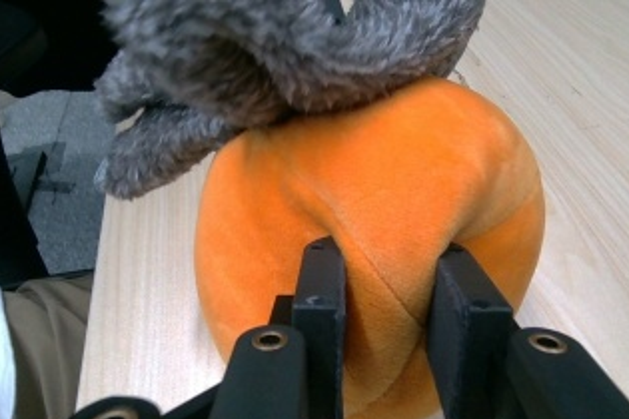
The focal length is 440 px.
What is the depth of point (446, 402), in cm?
8.1
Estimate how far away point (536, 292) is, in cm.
22.0
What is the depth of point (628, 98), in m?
0.330
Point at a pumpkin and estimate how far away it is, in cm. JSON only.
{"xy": [402, 174], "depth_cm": 9.1}
